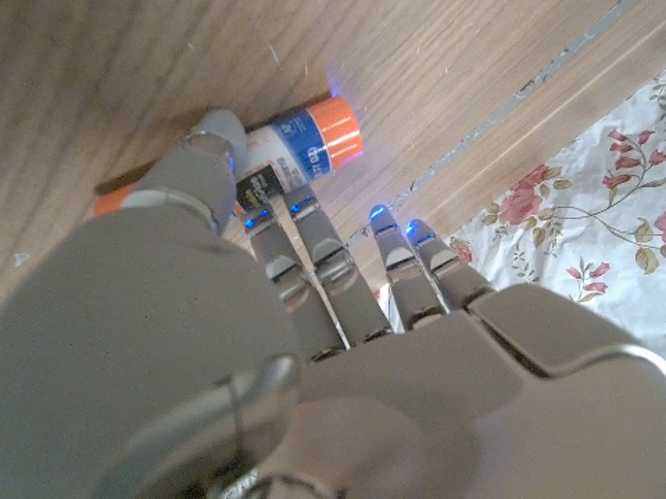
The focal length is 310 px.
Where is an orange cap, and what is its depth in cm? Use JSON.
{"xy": [330, 111], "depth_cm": 13.0}
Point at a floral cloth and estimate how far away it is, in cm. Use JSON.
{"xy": [661, 223], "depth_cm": 37.9}
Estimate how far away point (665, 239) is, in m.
0.375
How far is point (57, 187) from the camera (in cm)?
11.0
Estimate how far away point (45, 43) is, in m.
0.080
